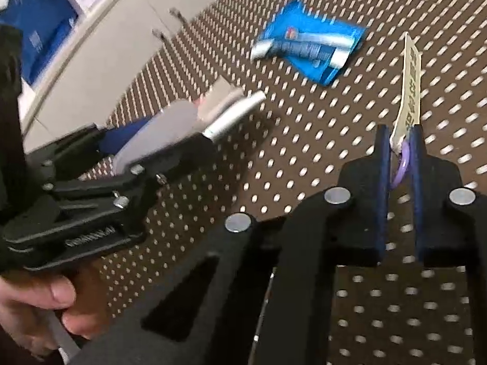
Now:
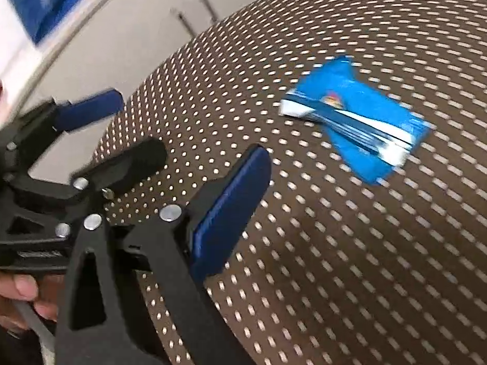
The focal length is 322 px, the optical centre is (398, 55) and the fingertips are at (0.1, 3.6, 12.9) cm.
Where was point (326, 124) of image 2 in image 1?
[286, 53]
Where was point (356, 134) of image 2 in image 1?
[308, 52]
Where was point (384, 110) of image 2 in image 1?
[331, 28]
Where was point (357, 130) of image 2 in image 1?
[309, 48]
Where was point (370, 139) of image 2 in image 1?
[319, 52]
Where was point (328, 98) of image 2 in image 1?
[287, 33]
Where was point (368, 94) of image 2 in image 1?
[318, 20]
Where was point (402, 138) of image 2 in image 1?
[345, 44]
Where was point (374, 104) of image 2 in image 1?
[323, 25]
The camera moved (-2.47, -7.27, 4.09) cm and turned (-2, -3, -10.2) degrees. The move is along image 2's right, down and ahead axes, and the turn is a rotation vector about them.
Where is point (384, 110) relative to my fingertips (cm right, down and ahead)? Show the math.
Match in image 1: (331, 28)
Lens distortion: small
With the camera's turn undone = (331, 28) rotated by (2, 3, 10.2) degrees = (355, 7)
Disparity in y = 7 - 110 = -103 px
Pixels from centre = 7 - 55 = -48 px
Depth = (focal length * move down - pixels from centre * move ahead) / disparity = (322 * (-7.27) - (-48) * 4.09) / (-103) = (-2340.94 - (-196.32)) / (-103) = -2144.62 / (-103) = 20.8 cm
Right of the camera = (x - centre x) * depth / focal length = (384 - 398) * 20.8 / 322 = -0.9 cm
Down from the camera = (y - centre y) * depth / focal length = (110 - 55) * 20.8 / 322 = 3.6 cm
Offset = (right, down, depth) - fingertips = (-0.9, 3.6, 20.8) - (0.1, 3.6, 12.9) = (-1.0, 0.0, 7.9) cm
Between the fingers? no
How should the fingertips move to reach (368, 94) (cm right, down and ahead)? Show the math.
Match in image 1: (318, 20)
Lens distortion: small
With the camera's turn undone = (318, 20) rotated by (2, 3, 10.2) degrees = (344, -3)
Disparity in y = -3 - 94 = -97 px
Pixels from centre = -3 - 55 = -58 px
Depth = (focal length * move down - pixels from centre * move ahead) / disparity = (322 * (-7.27) - (-58) * 4.09) / (-97) = (-2340.94 - (-237.22)) / (-97) = -2103.72 / (-97) = 21.7 cm
Right of the camera = (x - centre x) * depth / focal length = (368 - 398) * 21.7 / 322 = -2.0 cm
Down from the camera = (y - centre y) * depth / focal length = (94 - 55) * 21.7 / 322 = 2.6 cm
Offset = (right, down, depth) - fingertips = (-2.0, 2.6, 21.7) - (0.1, 3.6, 12.9) = (-2.1, -1.0, 8.8) cm
Between the fingers? no
